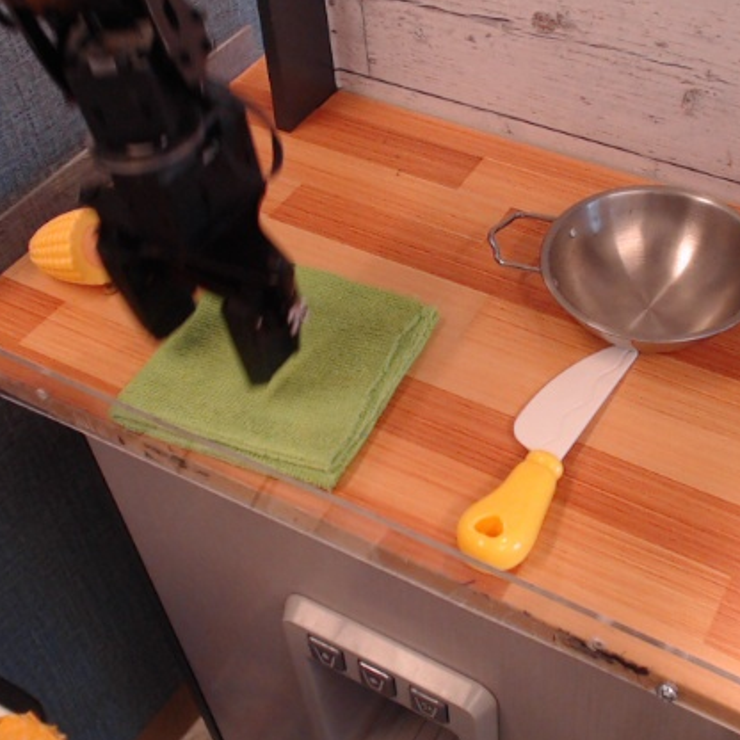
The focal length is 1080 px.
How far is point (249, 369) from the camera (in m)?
0.430
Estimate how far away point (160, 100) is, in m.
0.358
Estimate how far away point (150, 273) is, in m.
0.441
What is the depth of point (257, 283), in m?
0.401
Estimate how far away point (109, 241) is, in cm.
43.0
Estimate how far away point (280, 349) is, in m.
0.439
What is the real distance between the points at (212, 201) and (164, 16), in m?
0.078
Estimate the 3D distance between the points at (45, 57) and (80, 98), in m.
0.016
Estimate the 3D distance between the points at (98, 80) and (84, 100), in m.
0.010
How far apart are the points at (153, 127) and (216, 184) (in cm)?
3.9
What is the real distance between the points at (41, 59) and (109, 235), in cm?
9.9
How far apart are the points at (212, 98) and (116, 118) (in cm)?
4.1
